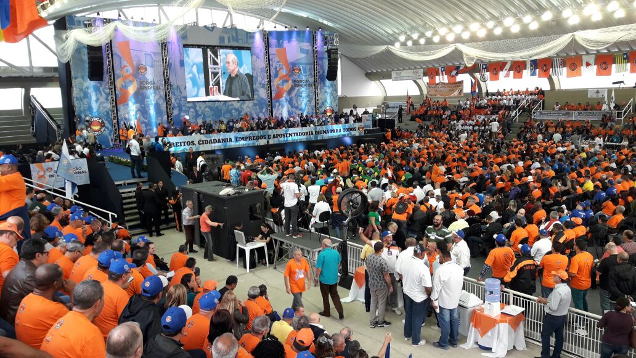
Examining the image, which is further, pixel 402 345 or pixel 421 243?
pixel 421 243

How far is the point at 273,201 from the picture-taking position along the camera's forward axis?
36.3 ft

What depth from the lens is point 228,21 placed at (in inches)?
1150

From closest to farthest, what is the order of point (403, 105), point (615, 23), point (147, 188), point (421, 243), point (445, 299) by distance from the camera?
point (445, 299), point (421, 243), point (147, 188), point (615, 23), point (403, 105)

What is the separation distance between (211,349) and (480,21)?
24.2 metres

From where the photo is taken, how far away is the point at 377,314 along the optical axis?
7.19 m

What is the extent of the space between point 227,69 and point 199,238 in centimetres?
1766

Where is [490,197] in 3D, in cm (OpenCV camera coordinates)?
(400, 43, 1049)

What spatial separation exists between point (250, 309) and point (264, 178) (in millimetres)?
7956

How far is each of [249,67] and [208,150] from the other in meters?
9.77

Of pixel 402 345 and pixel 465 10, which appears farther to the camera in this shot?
pixel 465 10

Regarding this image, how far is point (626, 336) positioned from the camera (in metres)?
4.93

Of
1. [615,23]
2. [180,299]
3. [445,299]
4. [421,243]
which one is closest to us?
[180,299]

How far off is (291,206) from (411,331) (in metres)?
4.10

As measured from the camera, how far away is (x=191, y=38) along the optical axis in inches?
997

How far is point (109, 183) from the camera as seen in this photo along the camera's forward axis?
40.8 ft

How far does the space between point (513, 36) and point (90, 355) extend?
27.6m

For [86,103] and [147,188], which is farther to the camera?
[86,103]

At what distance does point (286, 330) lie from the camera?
470 cm

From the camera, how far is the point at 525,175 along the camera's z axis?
12414 mm

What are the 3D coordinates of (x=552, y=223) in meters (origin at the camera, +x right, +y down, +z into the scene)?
(4.08, 0.77, 7.89)

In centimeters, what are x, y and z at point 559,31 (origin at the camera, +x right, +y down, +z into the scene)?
(1262, -771, 2372)

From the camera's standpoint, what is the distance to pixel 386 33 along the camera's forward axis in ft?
101
